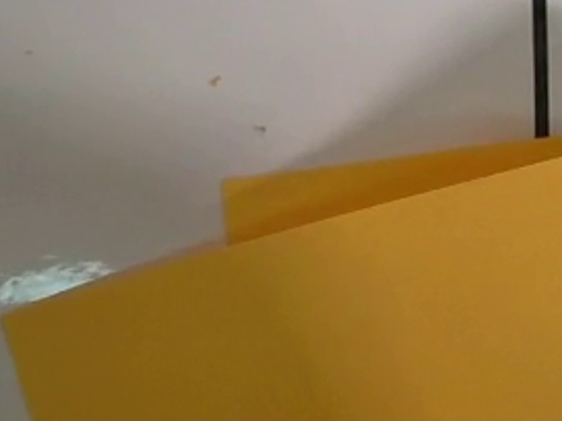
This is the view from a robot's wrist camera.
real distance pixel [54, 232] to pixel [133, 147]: 1.3 cm.
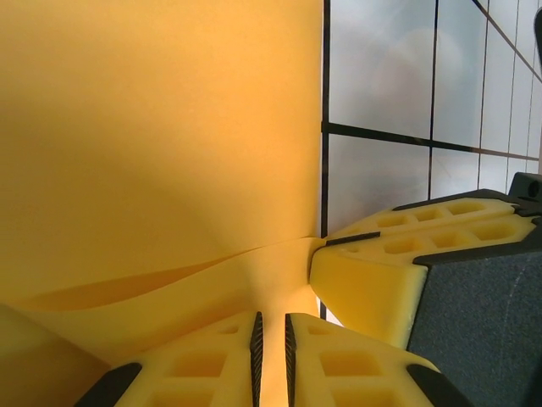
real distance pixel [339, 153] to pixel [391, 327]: 6.5 cm.
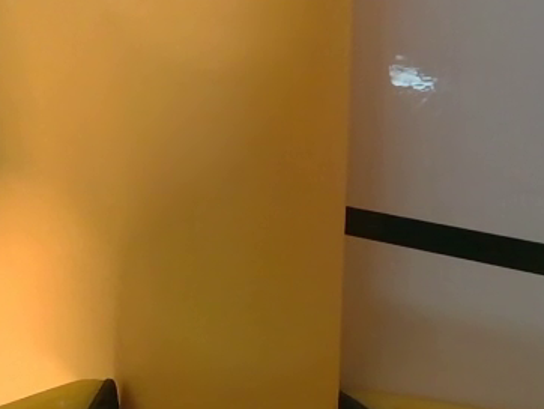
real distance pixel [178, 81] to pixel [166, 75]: 0.2 cm.
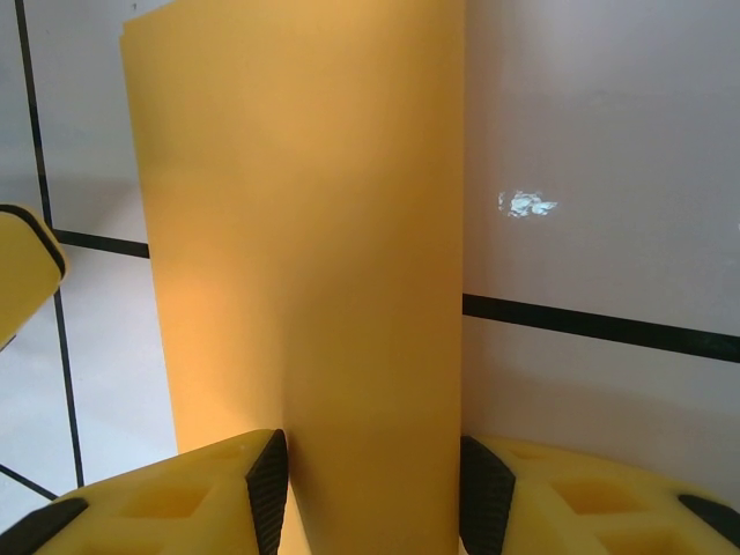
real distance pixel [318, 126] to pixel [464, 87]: 2.4 cm.
